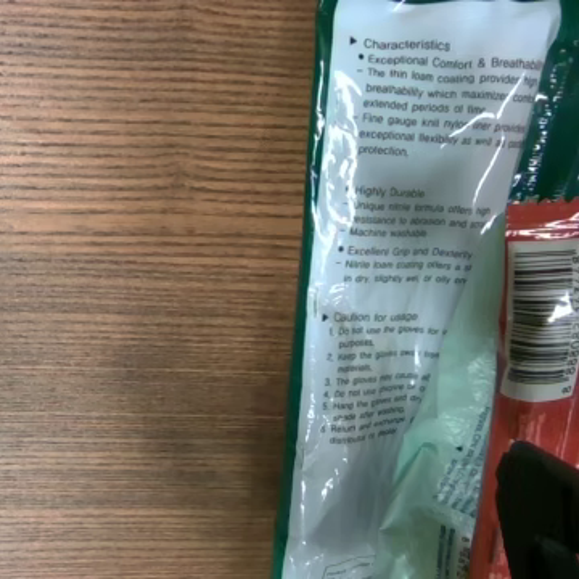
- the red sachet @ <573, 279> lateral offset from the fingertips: 0.066 m right.
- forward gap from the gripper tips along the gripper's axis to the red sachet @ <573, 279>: 0.017 m.
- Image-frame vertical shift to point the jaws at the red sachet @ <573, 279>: Up.
